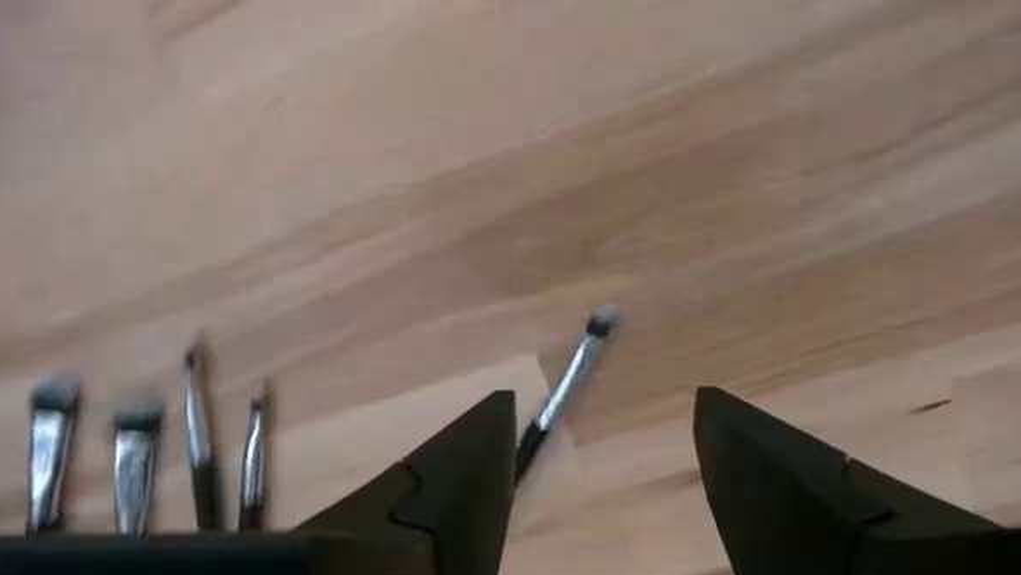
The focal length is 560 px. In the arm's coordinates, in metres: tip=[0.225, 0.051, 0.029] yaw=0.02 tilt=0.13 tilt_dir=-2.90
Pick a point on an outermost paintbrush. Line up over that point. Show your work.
Outermost paintbrush: at (563, 390)
Where the gripper would land: (622, 320)
Error right in the picture ≈ -0.015 m
Error up in the picture ≈ -0.021 m
Picture right, in the arm's axes = (cos(yaw), sin(yaw)) = (cos(0.02), sin(0.02)) = (1.000, 0.020)
Picture up, in the arm's axes = (-sin(yaw), cos(yaw)) = (-0.020, 1.000)
Move = error right × picture right + error up × picture up = -0.015 × (1.000, 0.020) + (-0.021) × (-0.020, 1.000) = (-0.015, -0.021) m
Goal = tip + move = (0.225, 0.051) + (-0.015, -0.021) = (0.210, 0.030) m
Distance to move = √((-0.015)² + (-0.021)²) = 0.026 m
Lined up to begin with (within 0.02 m)? 0.026 ≥ 0.02, so no
